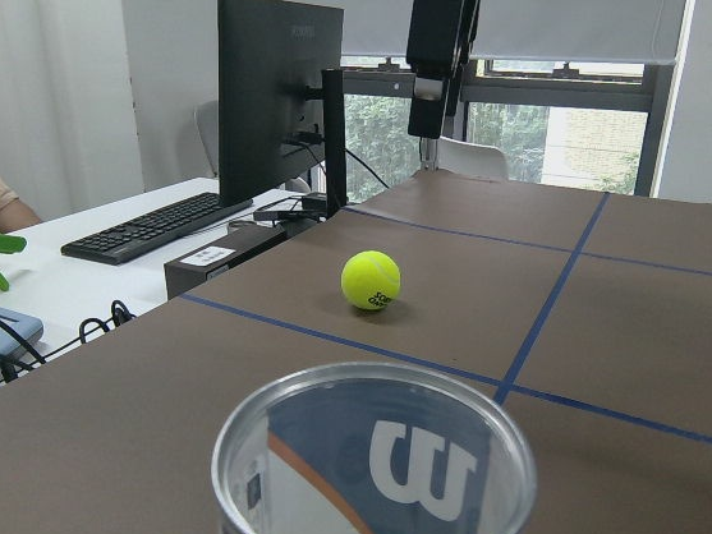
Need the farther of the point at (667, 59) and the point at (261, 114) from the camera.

the point at (667, 59)

